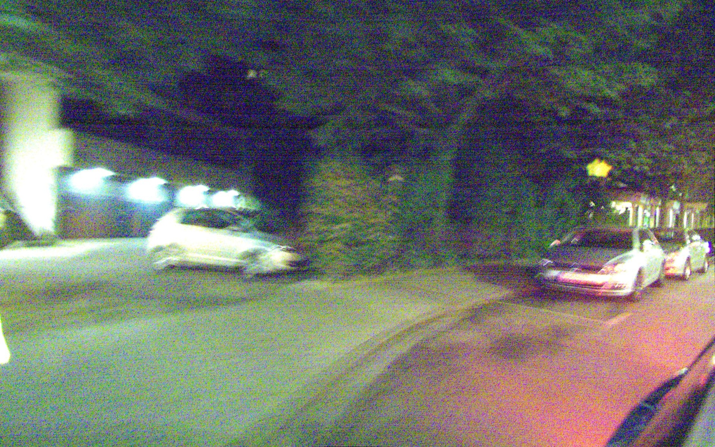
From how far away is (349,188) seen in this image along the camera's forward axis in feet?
24.4

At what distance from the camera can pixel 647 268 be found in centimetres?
724

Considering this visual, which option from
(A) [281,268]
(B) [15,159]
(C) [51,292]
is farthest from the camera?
(B) [15,159]

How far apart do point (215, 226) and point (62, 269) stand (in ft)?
11.5

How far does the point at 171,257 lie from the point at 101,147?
682cm

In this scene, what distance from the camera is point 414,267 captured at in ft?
29.3

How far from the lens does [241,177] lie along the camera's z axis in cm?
2038

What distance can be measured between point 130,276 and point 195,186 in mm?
10100

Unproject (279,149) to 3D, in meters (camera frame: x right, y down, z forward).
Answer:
(-4.18, -3.83, 21.06)

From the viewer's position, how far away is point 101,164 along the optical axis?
13136 millimetres

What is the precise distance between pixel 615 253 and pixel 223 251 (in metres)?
8.11

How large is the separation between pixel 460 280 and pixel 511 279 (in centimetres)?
138

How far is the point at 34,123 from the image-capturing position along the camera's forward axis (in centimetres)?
1269

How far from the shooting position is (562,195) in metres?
14.9

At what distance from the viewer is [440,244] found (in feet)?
33.3

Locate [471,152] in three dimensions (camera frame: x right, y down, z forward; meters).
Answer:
(3.53, -1.92, 11.00)

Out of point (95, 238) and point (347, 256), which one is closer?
point (347, 256)

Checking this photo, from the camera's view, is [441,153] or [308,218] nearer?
[308,218]

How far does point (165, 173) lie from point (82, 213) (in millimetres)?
3379

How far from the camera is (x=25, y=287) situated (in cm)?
673

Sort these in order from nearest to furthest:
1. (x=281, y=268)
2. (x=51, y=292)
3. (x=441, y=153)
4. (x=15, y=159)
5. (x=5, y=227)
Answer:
(x=51, y=292) < (x=281, y=268) < (x=441, y=153) < (x=5, y=227) < (x=15, y=159)

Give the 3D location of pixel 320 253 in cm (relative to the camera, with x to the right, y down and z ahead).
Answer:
(-66, 67, 752)

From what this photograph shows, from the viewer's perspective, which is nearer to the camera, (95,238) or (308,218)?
(308,218)
